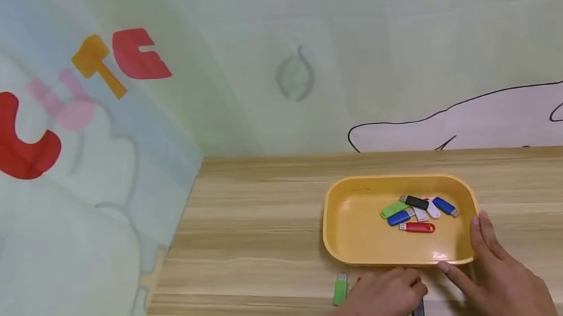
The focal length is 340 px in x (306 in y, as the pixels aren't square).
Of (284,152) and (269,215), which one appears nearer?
(269,215)

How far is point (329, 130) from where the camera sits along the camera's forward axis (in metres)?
0.64

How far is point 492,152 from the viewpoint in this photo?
1.998 feet

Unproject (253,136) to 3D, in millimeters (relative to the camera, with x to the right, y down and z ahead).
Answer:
(-54, -48, 678)

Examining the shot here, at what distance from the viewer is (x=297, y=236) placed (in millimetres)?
611

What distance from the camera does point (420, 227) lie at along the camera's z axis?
1.818ft

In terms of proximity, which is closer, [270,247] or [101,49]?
[101,49]

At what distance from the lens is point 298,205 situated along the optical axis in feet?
2.12

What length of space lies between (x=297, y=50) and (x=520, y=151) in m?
0.48

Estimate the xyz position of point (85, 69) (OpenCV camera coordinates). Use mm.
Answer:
(-253, -129, 469)

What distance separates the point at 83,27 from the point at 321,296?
1.779ft

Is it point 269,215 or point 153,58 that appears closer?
point 153,58

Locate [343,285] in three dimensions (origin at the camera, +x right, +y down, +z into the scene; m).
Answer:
(0.099, 0.224, 0.540)

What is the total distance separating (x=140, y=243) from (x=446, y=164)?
55.4 centimetres

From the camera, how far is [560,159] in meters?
0.56

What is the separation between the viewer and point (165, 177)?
644 millimetres

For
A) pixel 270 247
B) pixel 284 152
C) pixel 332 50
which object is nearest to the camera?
pixel 332 50

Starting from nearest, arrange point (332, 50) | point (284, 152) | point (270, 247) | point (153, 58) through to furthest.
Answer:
point (332, 50), point (153, 58), point (270, 247), point (284, 152)

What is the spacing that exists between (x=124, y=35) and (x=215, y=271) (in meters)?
0.43

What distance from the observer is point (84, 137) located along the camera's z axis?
0.48m

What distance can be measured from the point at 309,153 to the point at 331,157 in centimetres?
4.6

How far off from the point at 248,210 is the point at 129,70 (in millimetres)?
336

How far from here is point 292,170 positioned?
0.70 metres
